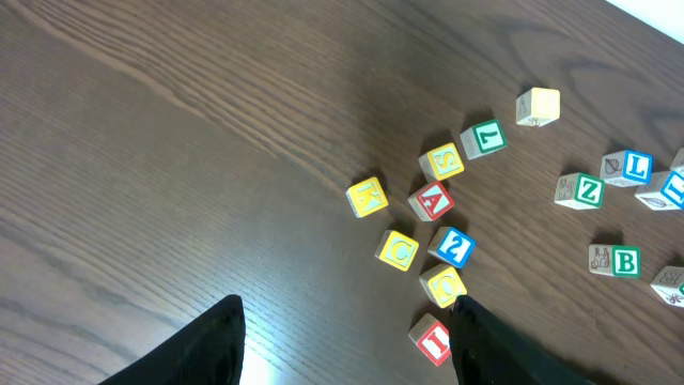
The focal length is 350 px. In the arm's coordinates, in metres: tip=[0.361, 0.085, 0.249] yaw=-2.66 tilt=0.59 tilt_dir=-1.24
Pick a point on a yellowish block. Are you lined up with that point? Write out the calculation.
Yellowish block: pixel (440, 279)
Spot straight below the gripper: (317, 258)
Error right in the picture ≈ 0.115 m
Error up in the picture ≈ -0.018 m
Picture right, in the arm's axes = (cos(yaw), sin(yaw)) = (cos(-2.66), sin(-2.66)) = (-0.886, -0.463)
Picture up, in the arm's axes = (-sin(yaw), cos(yaw)) = (0.463, -0.886)
Move = error right × picture right + error up × picture up = 0.115 × (-0.886, -0.463) + (-0.018) × (0.463, -0.886) = (-0.110, -0.037) m
New position = tip + move = (0.361, 0.085) + (-0.110, -0.037) = (0.251, 0.048) m
Distance to move = √((-0.110)² + (-0.037)²) = 0.116 m
Lined up (within 0.02 m)? 0.116 ≥ 0.02, so no
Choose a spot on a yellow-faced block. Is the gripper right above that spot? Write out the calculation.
Yellow-faced block: pixel (367, 197)
Spot straight below the gripper: (317, 258)
Error right in the picture ≈ 0.045 m
Error up in the picture ≈ 0.058 m
Picture right, in the arm's axes = (cos(yaw), sin(yaw)) = (cos(-2.66), sin(-2.66)) = (-0.886, -0.463)
Picture up, in the arm's axes = (-sin(yaw), cos(yaw)) = (0.463, -0.886)
Move = error right × picture right + error up × picture up = 0.045 × (-0.886, -0.463) + 0.058 × (0.463, -0.886) = (-0.013, -0.072) m
New position = tip + move = (0.361, 0.085) + (-0.013, -0.072) = (0.348, 0.013) m
Distance to move = √((-0.013)² + (-0.072)²) = 0.073 m
Lined up (within 0.02 m)? 0.073 ≥ 0.02, so no
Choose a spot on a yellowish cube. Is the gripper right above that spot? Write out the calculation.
Yellowish cube: pixel (440, 160)
Spot straight below the gripper: (317, 258)
Error right in the picture ≈ 0.116 m
Error up in the picture ≈ 0.095 m
Picture right, in the arm's axes = (cos(yaw), sin(yaw)) = (cos(-2.66), sin(-2.66)) = (-0.886, -0.463)
Picture up, in the arm's axes = (-sin(yaw), cos(yaw)) = (0.463, -0.886)
Move = error right × picture right + error up × picture up = 0.116 × (-0.886, -0.463) + 0.095 × (0.463, -0.886) = (-0.059, -0.138) m
New position = tip + move = (0.361, 0.085) + (-0.059, -0.138) = (0.302, -0.053) m
Distance to move = √((-0.059)² + (-0.138)²) = 0.150 m
Lined up (within 0.02 m)? 0.150 ≥ 0.02, so no
